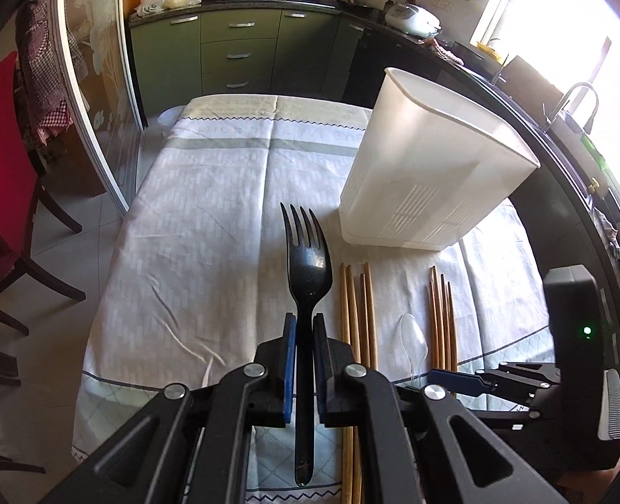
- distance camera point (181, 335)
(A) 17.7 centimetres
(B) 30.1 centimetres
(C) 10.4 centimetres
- A
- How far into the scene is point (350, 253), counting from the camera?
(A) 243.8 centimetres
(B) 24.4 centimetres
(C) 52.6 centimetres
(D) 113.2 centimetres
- B
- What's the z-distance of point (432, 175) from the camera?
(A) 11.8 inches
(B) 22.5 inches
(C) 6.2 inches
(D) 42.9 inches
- C
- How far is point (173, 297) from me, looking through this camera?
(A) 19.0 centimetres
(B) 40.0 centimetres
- A
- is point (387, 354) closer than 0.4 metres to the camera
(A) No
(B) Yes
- B
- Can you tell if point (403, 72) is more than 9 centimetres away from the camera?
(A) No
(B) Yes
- B
